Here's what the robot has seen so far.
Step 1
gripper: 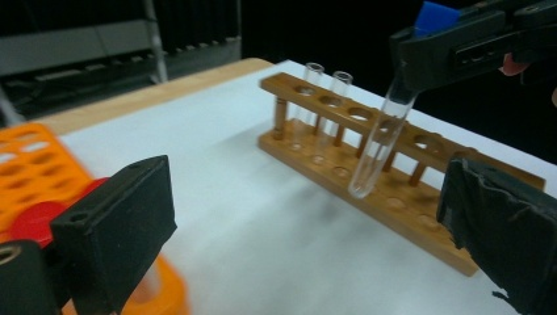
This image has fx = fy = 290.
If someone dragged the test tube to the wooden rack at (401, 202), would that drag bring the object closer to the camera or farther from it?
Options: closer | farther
farther

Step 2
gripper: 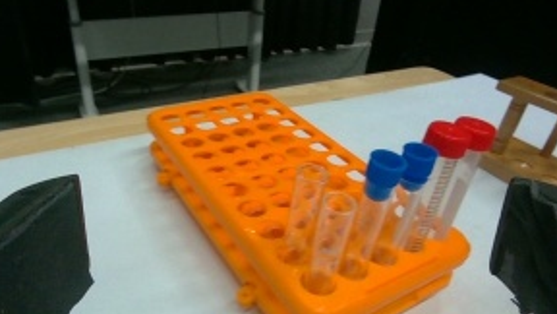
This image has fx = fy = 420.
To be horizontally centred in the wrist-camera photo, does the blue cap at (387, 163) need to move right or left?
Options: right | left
left

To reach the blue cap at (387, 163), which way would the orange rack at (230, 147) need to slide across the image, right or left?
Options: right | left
right

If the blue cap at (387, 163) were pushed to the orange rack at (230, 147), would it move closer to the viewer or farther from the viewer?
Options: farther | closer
farther

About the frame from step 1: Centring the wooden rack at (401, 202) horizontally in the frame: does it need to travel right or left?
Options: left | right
left

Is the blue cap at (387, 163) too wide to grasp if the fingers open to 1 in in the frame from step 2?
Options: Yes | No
No

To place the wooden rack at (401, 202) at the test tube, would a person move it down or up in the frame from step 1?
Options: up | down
up

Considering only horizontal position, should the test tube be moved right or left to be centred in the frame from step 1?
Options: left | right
left

